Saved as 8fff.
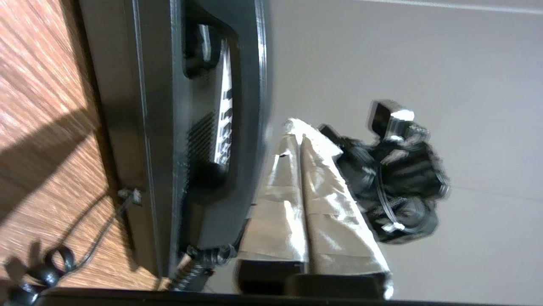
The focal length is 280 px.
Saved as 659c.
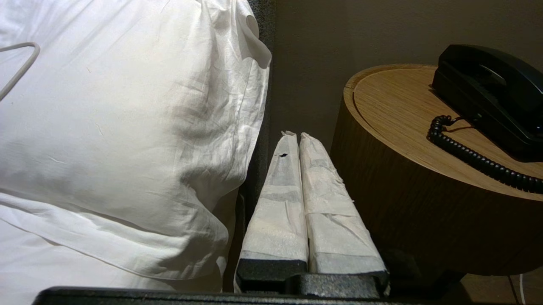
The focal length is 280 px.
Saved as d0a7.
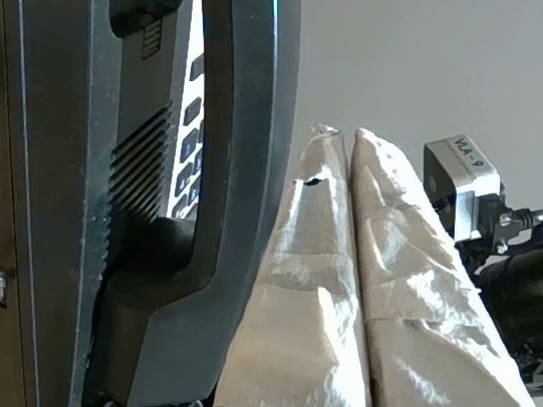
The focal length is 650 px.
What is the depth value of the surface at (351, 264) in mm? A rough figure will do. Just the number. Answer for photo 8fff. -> 70
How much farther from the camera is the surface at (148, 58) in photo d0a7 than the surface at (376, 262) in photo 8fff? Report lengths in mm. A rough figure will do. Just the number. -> 122
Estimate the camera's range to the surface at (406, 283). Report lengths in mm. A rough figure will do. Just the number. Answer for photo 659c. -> 817
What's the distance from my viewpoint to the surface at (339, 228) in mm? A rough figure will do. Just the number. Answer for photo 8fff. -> 78
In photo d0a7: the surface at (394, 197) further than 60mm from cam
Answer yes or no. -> Yes
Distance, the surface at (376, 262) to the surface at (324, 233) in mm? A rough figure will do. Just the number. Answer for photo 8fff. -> 15
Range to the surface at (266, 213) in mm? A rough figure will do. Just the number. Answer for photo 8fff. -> 83
